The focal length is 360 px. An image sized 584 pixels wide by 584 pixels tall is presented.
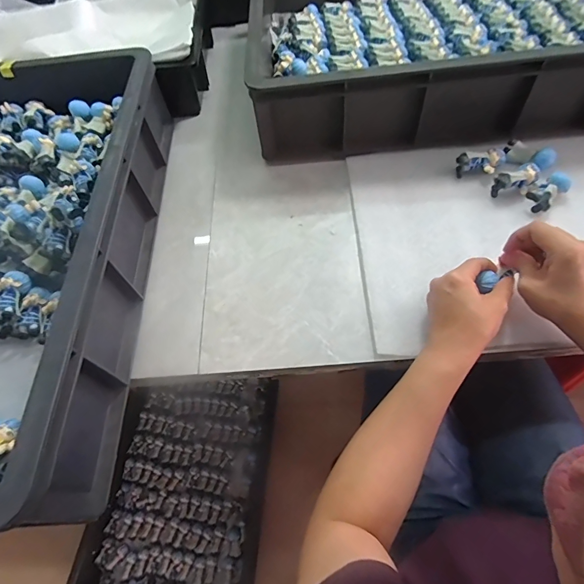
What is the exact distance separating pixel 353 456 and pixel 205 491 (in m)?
0.795

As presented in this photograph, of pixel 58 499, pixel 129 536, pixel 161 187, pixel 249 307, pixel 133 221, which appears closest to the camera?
pixel 58 499

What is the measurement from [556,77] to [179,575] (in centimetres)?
120.7

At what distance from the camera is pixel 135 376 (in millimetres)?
388

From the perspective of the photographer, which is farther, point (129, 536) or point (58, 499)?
point (129, 536)

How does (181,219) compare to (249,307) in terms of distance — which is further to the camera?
(181,219)

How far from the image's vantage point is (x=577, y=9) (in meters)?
0.638

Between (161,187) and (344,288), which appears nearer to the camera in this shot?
(344,288)

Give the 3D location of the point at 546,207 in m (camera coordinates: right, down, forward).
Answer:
(0.318, -0.105, 0.453)

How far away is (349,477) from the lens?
1.017ft

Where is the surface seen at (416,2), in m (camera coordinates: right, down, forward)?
(0.236, -0.548, 0.685)

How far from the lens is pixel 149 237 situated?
0.483m

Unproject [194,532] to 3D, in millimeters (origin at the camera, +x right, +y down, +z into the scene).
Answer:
(-246, 605, 912)

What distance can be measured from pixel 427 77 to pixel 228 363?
0.420m

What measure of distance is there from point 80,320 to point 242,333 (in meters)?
0.164

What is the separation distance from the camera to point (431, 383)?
1.085 ft

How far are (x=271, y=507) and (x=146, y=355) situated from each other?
723mm

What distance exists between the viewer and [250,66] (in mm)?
473

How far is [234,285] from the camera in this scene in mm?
447

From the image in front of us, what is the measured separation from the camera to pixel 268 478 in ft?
3.185

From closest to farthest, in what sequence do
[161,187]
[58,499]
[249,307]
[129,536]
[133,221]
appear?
[58,499] → [249,307] → [133,221] → [161,187] → [129,536]

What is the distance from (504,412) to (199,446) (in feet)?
2.634

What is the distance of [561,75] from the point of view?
0.465 m
